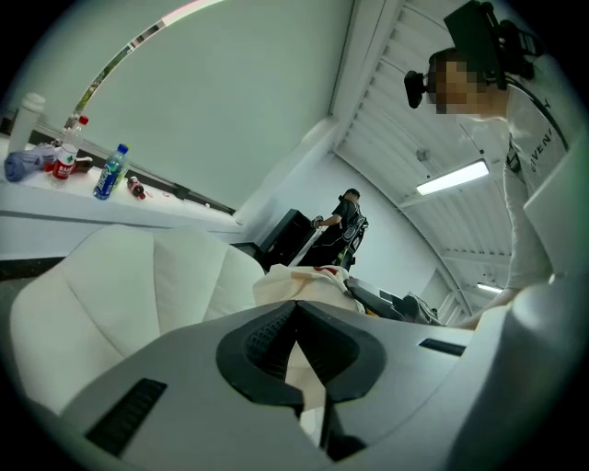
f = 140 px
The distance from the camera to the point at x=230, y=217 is 1.88 metres.
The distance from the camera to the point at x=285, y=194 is 2.63 metres.
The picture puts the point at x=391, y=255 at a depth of 3.15 metres.
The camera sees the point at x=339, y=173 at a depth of 3.16 metres.
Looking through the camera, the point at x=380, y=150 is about 2.39 metres away.
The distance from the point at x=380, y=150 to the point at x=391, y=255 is 2.52 metres.
